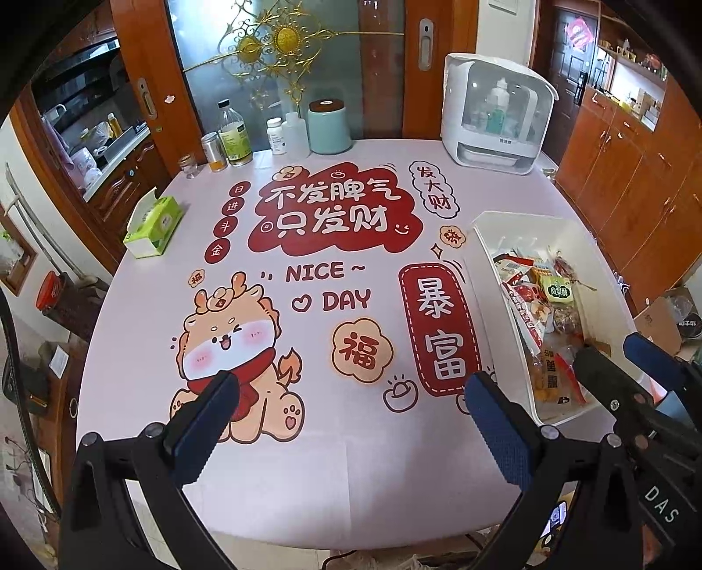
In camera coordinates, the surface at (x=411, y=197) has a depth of 516 millimetres.
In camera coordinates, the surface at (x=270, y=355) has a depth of 354 millimetres.
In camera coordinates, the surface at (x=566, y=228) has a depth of 368 millimetres.
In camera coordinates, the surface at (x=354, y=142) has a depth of 666 millimetres.
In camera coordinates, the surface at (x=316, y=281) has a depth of 416 millimetres.
